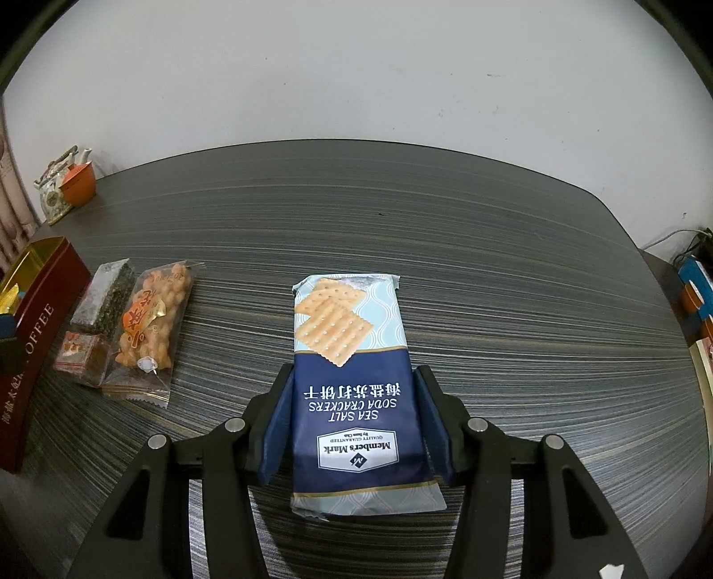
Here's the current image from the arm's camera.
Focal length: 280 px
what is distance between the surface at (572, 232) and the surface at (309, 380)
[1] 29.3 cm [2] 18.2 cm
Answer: [1] 29.3 cm
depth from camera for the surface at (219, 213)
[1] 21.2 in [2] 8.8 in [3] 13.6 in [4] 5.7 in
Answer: [2] 8.8 in
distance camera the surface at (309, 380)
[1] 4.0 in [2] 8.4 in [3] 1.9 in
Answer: [1] 4.0 in
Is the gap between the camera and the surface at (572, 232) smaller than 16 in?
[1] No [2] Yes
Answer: [2] Yes
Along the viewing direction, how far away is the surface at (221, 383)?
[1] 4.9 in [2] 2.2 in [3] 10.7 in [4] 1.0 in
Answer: [1] 4.9 in
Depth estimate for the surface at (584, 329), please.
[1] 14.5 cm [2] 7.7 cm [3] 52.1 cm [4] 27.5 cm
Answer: [1] 14.5 cm
